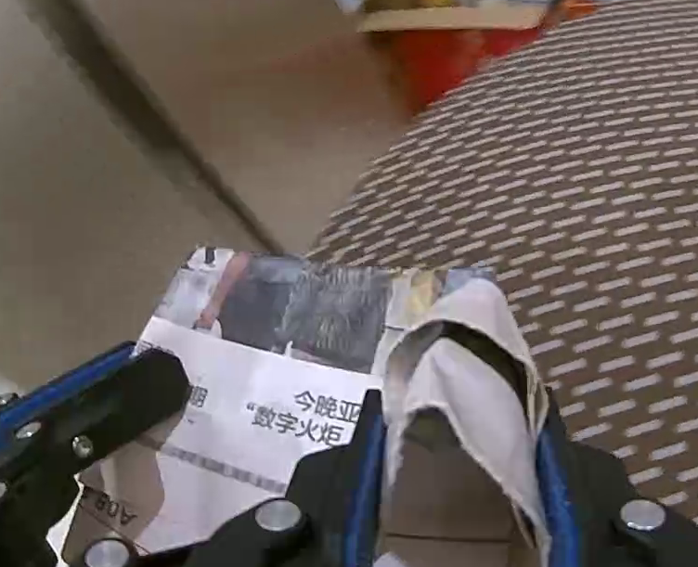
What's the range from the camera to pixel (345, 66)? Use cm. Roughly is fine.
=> About 109 centimeters from the camera.
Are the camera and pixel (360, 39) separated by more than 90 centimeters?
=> Yes
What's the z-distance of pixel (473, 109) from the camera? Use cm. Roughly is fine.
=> Around 28 centimeters.
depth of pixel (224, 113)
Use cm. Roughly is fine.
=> 90 centimeters from the camera.
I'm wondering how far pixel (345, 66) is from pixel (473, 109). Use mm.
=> That's roughly 885 millimeters.
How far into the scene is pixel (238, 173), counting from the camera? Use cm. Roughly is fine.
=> Roughly 95 centimeters.
